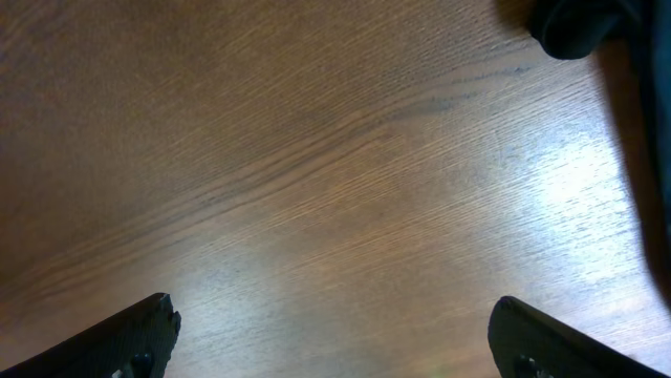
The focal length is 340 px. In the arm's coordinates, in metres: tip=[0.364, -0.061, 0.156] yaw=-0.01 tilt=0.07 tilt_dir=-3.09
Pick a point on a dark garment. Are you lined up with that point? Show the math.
Dark garment: at (571, 24)
Going straight down, the gripper lands at: (350, 139)
Gap right in the picture ≈ 0.119 m
Gap up in the picture ≈ 0.076 m
Picture right, in the arm's axes = (cos(yaw), sin(yaw)) = (cos(-0.01), sin(-0.01)) = (1.000, -0.010)
Picture up, in the arm's axes = (-sin(yaw), cos(yaw)) = (0.010, 1.000)
Move = gap right · picture right + gap up · picture up = 0.119 · (1.000, -0.010) + 0.076 · (0.010, 1.000) = (0.120, 0.075) m
New position = tip + move = (0.364, -0.061) + (0.120, 0.075) = (0.484, 0.014) m
Length of the move = √(0.120² + 0.075²) = 0.142 m
Lined up (within 0.02 m)? 0.142 ≥ 0.02, so no
